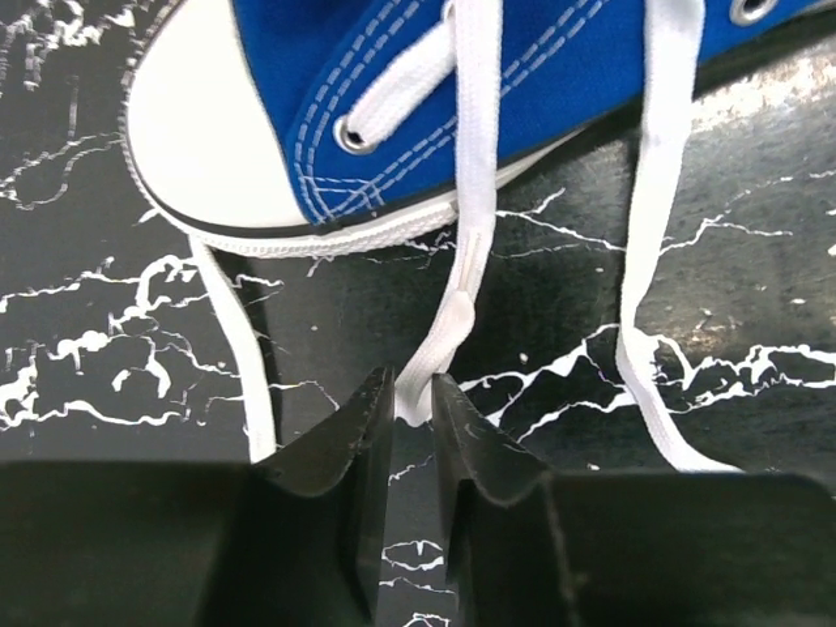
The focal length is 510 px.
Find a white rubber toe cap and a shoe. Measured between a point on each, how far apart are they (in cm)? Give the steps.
White rubber toe cap: pixel (201, 137), depth ≈ 12.8 cm
Shoe: pixel (315, 127), depth ≈ 11.2 cm
Difference across the image ≈ 3.2 cm
Depth difference = 12.8 - 11.2 = 1.6 cm
Distance = sqrt(difference across the image^2 + depth difference^2) = sqrt(3.2^2 + 1.6^2) = 3.6 cm
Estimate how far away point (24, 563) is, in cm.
3.1
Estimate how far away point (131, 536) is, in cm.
3.1
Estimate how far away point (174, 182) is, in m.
0.135
